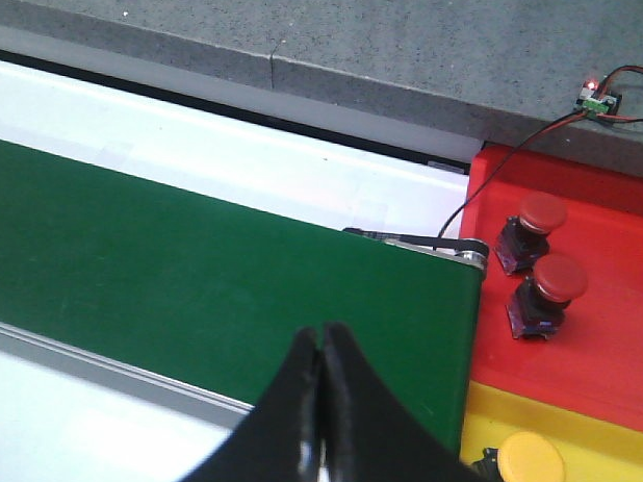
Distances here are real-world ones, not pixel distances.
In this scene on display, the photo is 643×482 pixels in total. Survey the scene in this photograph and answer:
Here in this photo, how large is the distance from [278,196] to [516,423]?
288 millimetres

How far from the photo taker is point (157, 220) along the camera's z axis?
40.0cm

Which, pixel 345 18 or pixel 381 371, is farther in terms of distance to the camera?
pixel 345 18

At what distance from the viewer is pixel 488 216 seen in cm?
50.3

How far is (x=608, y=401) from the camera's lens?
0.396 m

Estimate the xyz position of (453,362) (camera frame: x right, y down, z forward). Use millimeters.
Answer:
(86, 80, 341)

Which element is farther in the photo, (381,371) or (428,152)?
(428,152)

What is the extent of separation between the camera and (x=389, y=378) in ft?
1.096

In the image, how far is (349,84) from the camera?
0.486 m

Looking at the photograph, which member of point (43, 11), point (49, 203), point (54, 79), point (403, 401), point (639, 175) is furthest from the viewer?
point (54, 79)

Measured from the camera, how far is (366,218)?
1.638ft

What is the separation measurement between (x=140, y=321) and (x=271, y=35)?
313 millimetres

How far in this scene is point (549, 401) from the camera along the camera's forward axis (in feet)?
1.199

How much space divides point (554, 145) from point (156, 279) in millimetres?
363

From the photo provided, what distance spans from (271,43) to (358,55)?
87mm

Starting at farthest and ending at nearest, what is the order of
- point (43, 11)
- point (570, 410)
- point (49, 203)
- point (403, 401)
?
point (43, 11) > point (49, 203) > point (570, 410) > point (403, 401)

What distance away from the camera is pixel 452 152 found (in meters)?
0.530

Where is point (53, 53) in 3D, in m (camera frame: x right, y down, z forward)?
(-0.312, -0.218, 0.594)

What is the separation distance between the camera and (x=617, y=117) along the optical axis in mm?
440

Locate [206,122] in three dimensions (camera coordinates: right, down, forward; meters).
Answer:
(-0.129, -0.133, 0.571)

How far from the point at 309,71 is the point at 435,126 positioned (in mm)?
132

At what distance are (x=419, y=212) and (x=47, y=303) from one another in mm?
331

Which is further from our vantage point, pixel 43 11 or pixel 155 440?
pixel 43 11
